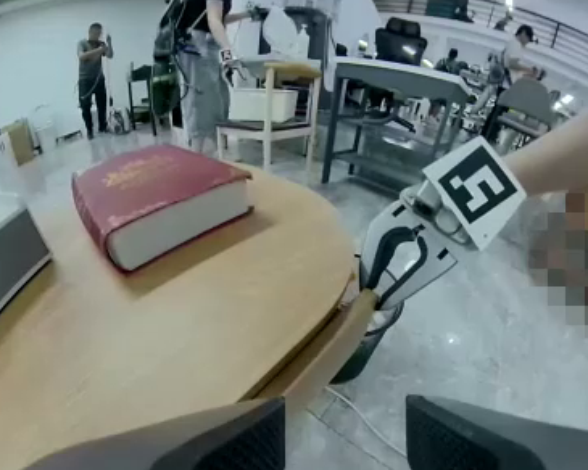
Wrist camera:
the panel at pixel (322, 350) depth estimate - 17.8 centimetres
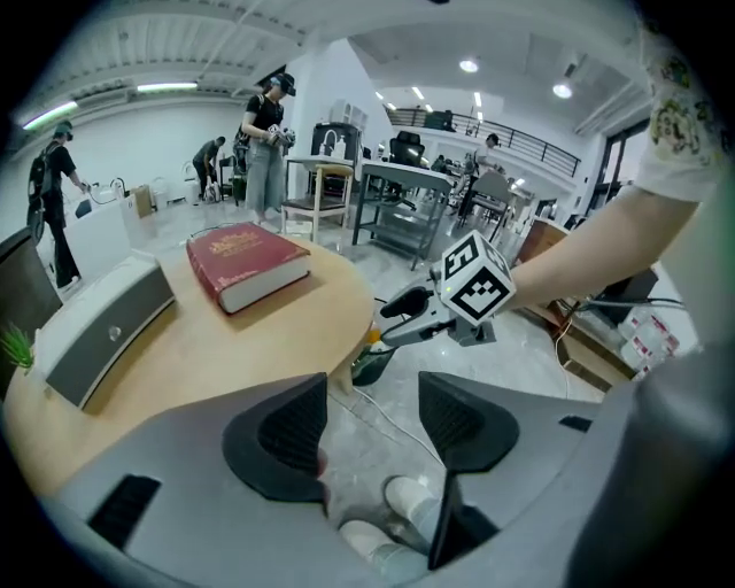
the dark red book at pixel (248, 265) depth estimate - 23.8 centimetres
